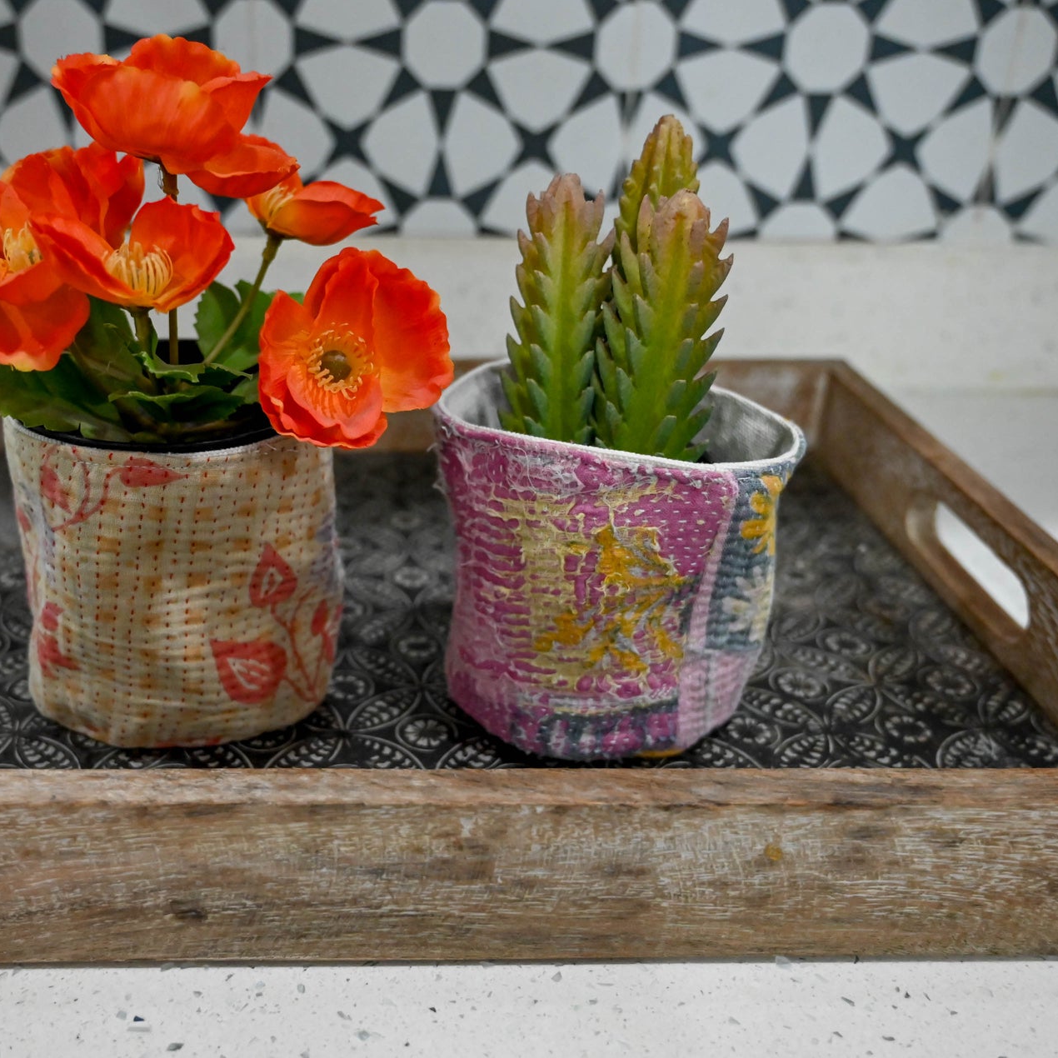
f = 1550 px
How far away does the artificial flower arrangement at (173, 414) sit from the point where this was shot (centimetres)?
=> 42.7
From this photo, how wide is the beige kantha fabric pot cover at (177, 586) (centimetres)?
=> 9.7
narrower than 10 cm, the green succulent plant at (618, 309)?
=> yes
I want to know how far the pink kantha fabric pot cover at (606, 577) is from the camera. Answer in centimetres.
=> 42.7
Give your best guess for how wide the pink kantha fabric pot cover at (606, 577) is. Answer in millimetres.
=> 117
